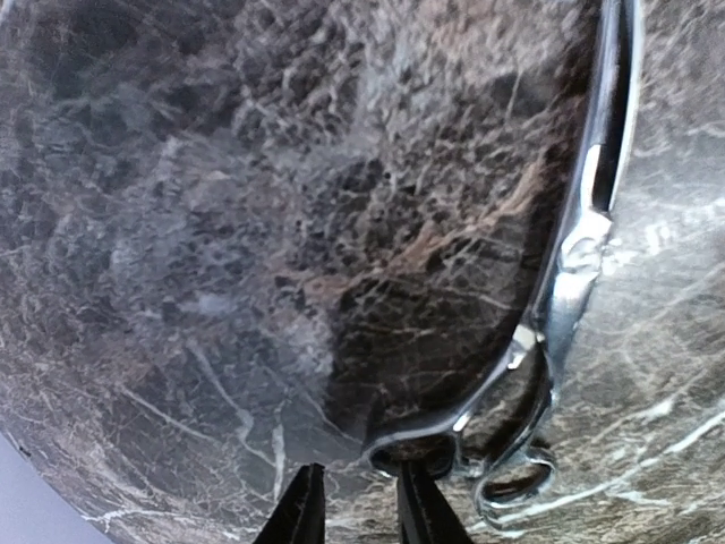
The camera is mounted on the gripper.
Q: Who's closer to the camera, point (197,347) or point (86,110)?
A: Point (86,110).
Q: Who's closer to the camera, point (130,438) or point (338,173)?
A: Point (338,173).
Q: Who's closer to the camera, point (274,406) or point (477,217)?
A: Point (477,217).
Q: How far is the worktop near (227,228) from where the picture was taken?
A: 0.078 metres.
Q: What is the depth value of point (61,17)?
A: 0.062 metres.
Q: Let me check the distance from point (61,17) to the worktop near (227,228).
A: 0.072 metres.
